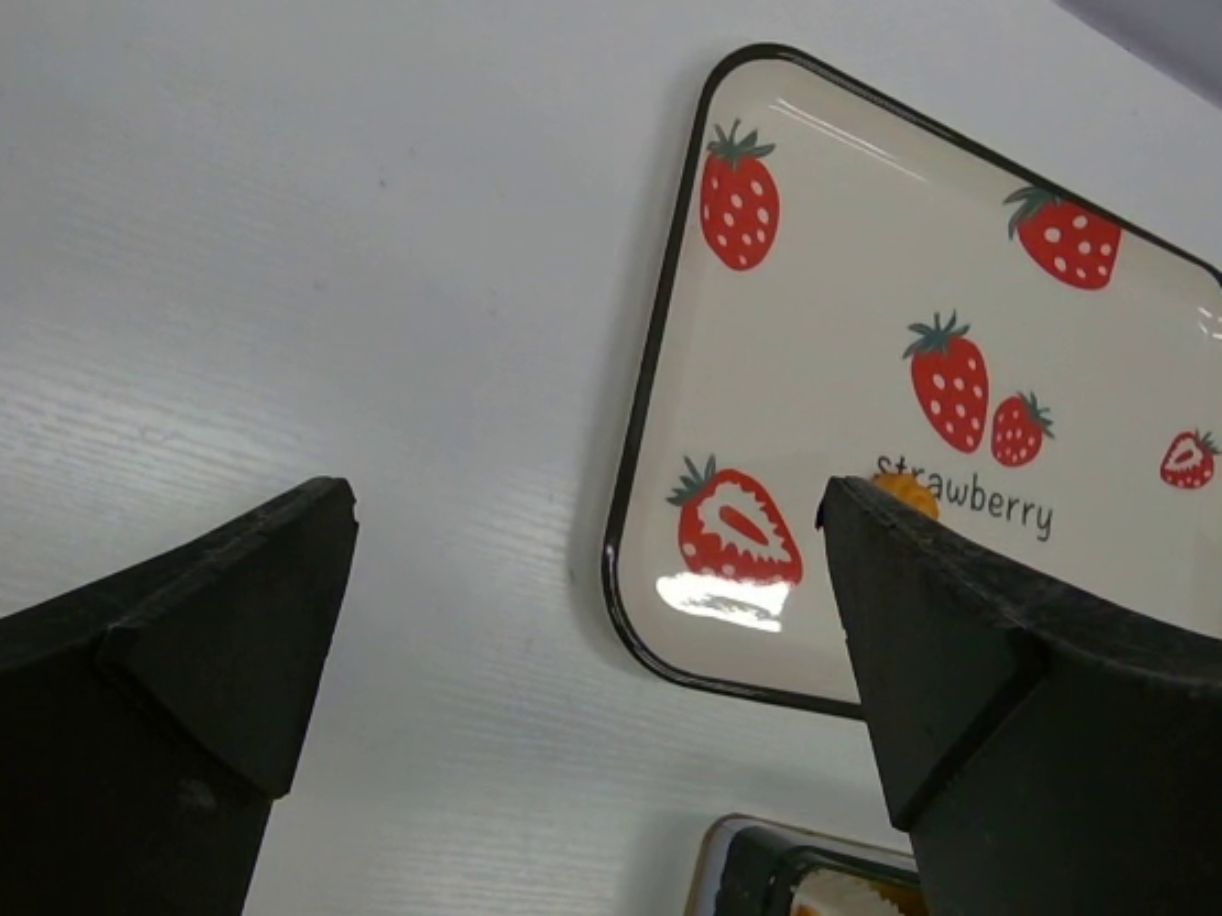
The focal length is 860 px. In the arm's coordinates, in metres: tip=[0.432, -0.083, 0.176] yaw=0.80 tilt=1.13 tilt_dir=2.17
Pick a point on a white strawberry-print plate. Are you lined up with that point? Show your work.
White strawberry-print plate: at (886, 300)
Where the gripper would land, going straight down: (417, 534)
Error right in the image ≈ 0.200 m
Error up in the image ≈ 0.105 m
Image right, in the arm's axes = (cos(yaw), sin(yaw)) = (cos(0.80), sin(0.80)) = (0.697, 0.717)
Image up, in the arm's axes = (-sin(yaw), cos(yaw)) = (-0.717, 0.697)
Move = error right × image right + error up × image up = 0.200 × (0.697, 0.717) + 0.105 × (-0.717, 0.697) = (0.064, 0.217) m
Goal = tip + move = (0.432, -0.083) + (0.064, 0.217) = (0.496, 0.134) m
Distance to move = √(0.064² + 0.217²) = 0.226 m
Lined up (within 0.02 m)? 0.226 ≥ 0.02, so no
